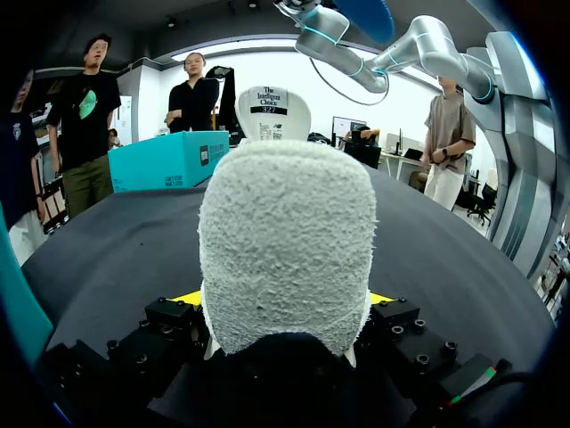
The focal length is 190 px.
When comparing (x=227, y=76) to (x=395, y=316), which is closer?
(x=395, y=316)

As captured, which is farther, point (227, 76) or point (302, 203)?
point (227, 76)

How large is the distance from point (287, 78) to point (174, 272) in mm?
3306

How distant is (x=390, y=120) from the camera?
271.2cm

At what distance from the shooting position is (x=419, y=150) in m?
2.683

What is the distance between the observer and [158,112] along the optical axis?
2.592m

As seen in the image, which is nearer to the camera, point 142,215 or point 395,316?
point 395,316

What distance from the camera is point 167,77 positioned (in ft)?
7.688

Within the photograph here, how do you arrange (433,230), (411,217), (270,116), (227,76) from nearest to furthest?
(270,116) < (433,230) < (411,217) < (227,76)

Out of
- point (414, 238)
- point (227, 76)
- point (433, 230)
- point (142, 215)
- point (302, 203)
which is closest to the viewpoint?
point (302, 203)

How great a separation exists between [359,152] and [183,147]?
1982mm

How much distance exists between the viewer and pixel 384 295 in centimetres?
14.0

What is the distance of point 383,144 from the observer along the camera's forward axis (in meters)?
2.807

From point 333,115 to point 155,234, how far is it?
3.230 metres

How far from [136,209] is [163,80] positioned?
3.946m

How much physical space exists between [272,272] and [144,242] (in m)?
0.237

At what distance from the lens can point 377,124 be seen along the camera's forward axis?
9.049ft

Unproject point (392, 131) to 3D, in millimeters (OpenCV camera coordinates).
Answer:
(2001, -1599, 2779)

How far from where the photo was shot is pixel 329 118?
2759 mm

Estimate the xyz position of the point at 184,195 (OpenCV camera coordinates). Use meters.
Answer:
(-0.215, -0.049, 0.368)

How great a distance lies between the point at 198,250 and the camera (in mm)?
198

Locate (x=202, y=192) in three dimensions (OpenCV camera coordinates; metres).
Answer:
(-0.181, -0.059, 0.392)

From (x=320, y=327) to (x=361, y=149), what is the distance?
84.83 inches
